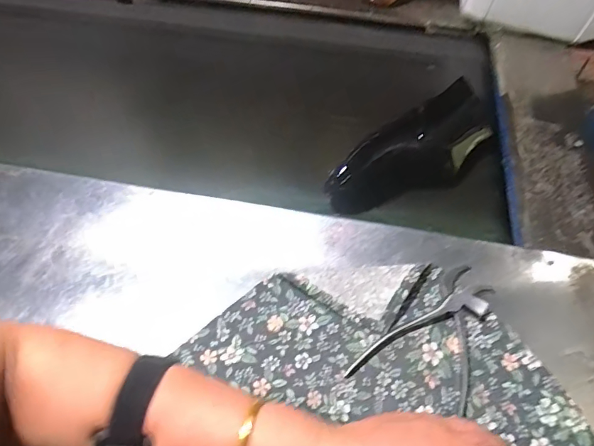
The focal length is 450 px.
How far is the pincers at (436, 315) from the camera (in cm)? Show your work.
Edge pixels: (344, 377), (492, 289)
Actual size across the view ≈ 18.6 cm
Size in the image = √((492 - 344)² + (377 - 289)²) = 172 px
Depth = focal length × actual size / size in the image = 450 × 18.6 / 172 = 48.7 cm
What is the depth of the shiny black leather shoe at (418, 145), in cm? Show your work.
Edge pixels: (332, 209), (485, 112)
Actual size across the view ≈ 24.3 cm
Size in the image = √((485 - 332)² + (209 - 112)²) = 181 px
Depth = focal length × actual size / size in the image = 450 × 24.3 / 181 = 60.4 cm
